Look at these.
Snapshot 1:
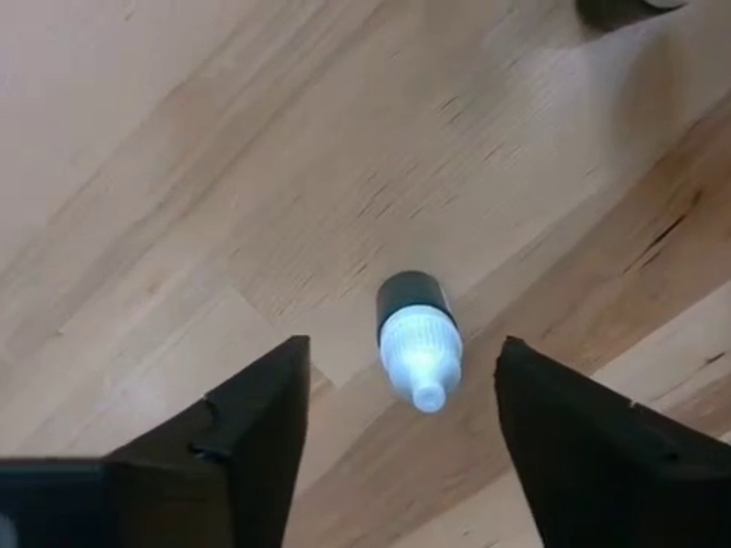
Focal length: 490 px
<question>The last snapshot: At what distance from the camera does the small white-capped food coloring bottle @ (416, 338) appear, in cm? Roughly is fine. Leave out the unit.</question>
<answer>10</answer>
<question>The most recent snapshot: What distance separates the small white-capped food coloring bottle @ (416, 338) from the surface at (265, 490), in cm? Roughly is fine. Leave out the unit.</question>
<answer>4</answer>
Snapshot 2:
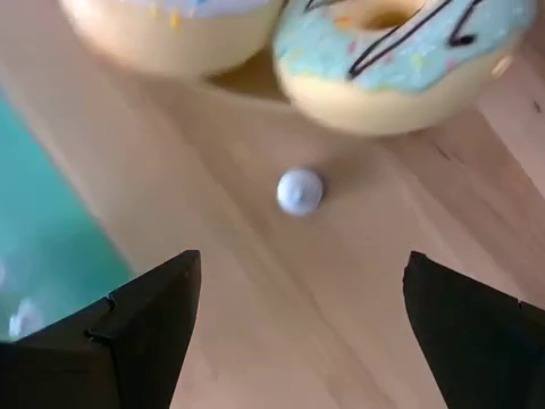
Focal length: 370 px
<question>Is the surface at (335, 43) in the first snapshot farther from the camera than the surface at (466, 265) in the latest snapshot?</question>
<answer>No</answer>
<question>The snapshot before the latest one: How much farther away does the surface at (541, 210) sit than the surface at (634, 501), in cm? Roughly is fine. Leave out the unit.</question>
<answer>6</answer>
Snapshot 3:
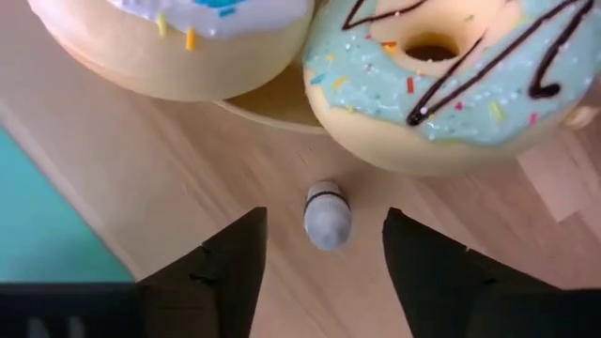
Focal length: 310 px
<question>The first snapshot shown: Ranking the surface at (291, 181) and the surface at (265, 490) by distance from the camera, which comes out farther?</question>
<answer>surface at (291, 181)</answer>
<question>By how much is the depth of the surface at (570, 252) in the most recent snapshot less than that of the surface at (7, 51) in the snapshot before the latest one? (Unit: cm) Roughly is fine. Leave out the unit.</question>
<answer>6</answer>
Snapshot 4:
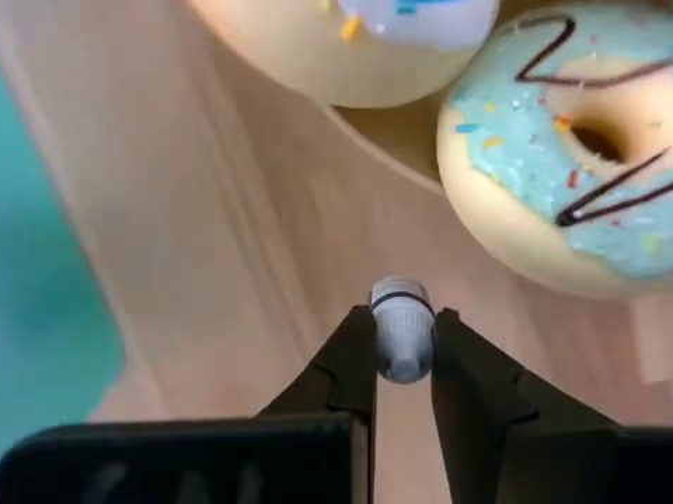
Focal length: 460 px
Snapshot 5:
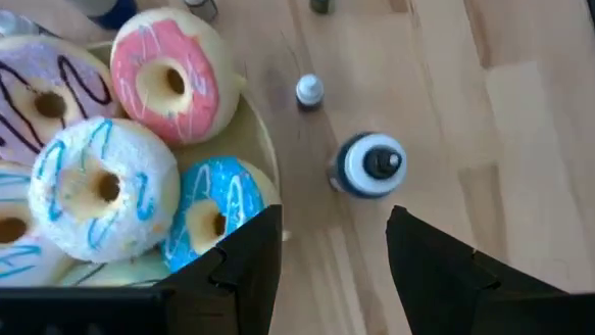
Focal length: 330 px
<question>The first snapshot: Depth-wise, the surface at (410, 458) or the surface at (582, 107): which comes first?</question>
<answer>surface at (582, 107)</answer>
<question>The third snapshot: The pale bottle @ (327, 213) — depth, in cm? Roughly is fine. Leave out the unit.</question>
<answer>11</answer>
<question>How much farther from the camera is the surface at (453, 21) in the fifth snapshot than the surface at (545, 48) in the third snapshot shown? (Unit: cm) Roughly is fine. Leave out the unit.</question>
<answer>18</answer>
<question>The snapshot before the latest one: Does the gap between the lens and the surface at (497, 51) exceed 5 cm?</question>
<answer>Yes</answer>
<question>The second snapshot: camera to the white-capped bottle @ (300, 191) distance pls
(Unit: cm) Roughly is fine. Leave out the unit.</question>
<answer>13</answer>
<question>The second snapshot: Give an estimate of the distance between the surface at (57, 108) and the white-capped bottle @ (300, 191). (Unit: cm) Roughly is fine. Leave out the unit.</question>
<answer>15</answer>
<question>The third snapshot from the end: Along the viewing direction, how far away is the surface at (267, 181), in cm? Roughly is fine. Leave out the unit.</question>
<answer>14</answer>
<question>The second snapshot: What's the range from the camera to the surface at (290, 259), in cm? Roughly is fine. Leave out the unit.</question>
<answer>18</answer>
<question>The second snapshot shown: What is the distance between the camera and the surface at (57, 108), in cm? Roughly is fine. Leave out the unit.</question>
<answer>20</answer>
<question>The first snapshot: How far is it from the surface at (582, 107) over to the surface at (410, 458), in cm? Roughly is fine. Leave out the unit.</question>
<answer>11</answer>
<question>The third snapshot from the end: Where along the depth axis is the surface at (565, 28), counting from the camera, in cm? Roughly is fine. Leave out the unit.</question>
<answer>7</answer>
